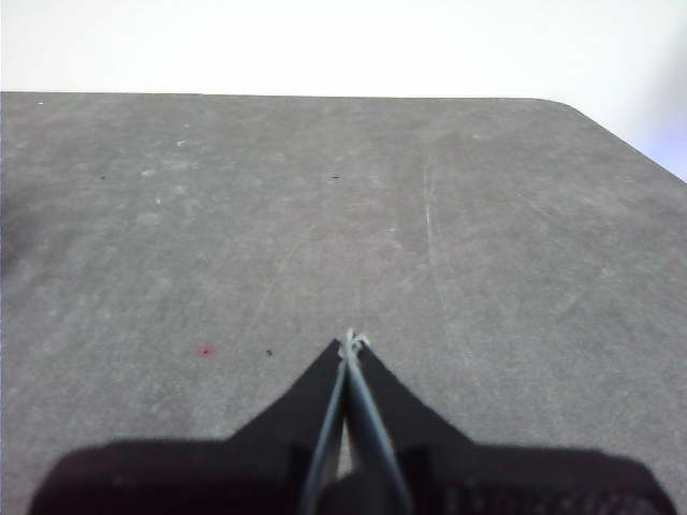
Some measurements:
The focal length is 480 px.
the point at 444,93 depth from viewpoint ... 729 mm
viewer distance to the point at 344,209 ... 446 mm
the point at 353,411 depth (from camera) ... 113 mm
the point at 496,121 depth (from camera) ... 680 mm
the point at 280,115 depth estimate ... 659 mm
